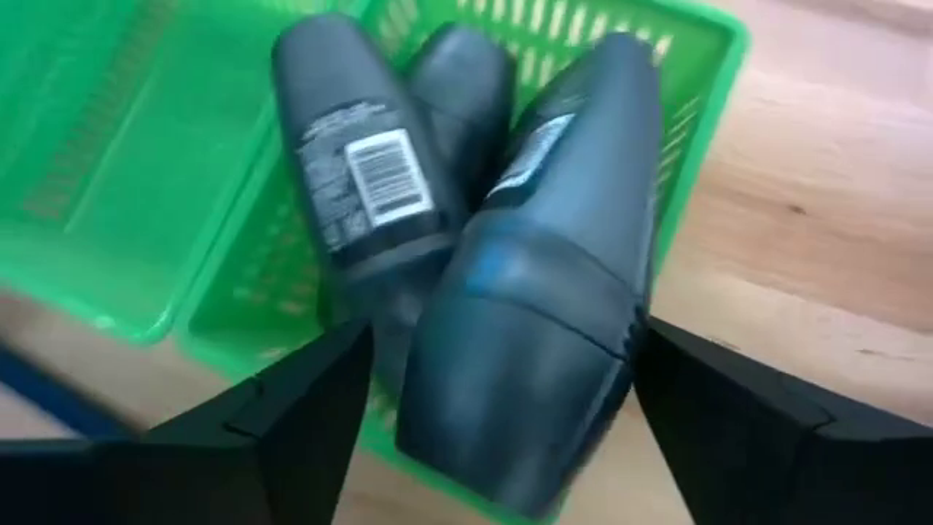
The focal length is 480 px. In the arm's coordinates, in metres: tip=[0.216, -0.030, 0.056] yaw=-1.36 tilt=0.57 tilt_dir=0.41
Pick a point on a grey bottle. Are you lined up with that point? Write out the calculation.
Grey bottle: pixel (547, 277)
Where the gripper would land: (512, 342)
Error right in the picture ≈ 0.007 m
Error up in the picture ≈ 0.011 m
Picture right, in the arm's axes = (cos(yaw), sin(yaw)) = (cos(-1.36), sin(-1.36)) = (0.209, -0.978)
Picture up, in the arm's axes = (-sin(yaw), cos(yaw)) = (0.978, 0.209)
Move = error right * picture right + error up * picture up = 0.007 * (0.209, -0.978) + 0.011 * (0.978, 0.209) = (0.012, -0.005) m
New position = tip + move = (0.216, -0.030) + (0.012, -0.005) = (0.228, -0.035) m
Distance to move = sqrt(0.012^2 + (-0.005)^2) = 0.013 m
Lined up (within 0.02 m)? 0.013 < 0.02, so yes
